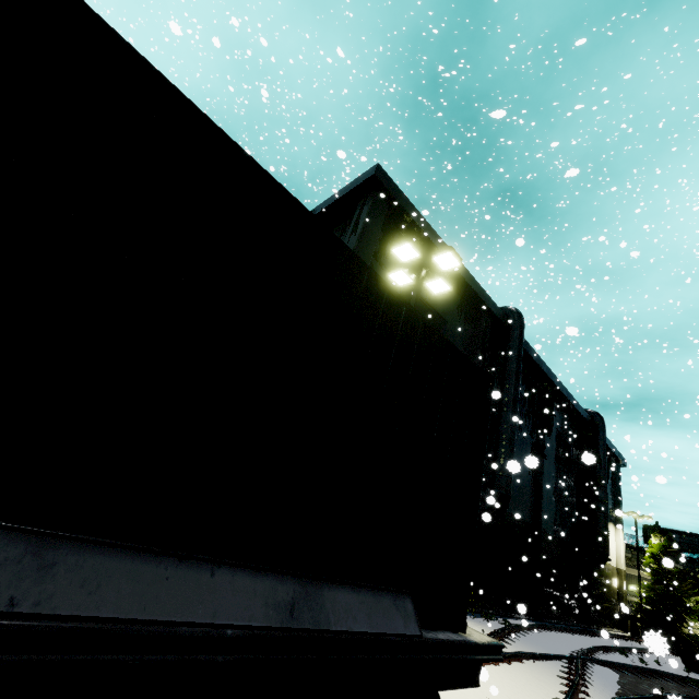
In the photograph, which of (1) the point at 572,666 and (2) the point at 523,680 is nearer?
(2) the point at 523,680

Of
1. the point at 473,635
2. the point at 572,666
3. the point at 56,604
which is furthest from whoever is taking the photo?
the point at 572,666

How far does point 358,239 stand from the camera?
14.2 m

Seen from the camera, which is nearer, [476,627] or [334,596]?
[334,596]

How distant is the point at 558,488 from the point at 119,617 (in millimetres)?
31453

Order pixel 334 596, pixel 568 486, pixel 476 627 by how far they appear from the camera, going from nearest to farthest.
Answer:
pixel 334 596 → pixel 476 627 → pixel 568 486

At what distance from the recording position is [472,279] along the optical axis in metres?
19.4

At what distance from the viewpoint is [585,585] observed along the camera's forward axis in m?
26.9

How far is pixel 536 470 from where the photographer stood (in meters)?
23.6

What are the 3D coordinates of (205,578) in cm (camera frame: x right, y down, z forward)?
(-74, 118, 180)

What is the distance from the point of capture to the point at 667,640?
28.5 m

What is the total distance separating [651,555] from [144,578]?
149 ft

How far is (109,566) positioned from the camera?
1.54 metres

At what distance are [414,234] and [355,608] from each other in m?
16.7

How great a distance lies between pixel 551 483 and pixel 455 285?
1708cm

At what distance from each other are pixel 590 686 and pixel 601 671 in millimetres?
3534

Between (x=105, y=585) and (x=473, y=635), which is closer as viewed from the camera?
(x=105, y=585)

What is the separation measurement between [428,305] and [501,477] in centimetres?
927

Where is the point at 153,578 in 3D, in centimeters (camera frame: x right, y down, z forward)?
(-92, 107, 163)

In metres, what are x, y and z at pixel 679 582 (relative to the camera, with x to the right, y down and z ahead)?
(28.64, 20.21, 30.30)

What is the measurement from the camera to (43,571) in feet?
4.53

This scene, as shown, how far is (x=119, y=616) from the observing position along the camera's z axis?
1463 mm

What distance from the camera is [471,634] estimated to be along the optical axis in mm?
3334
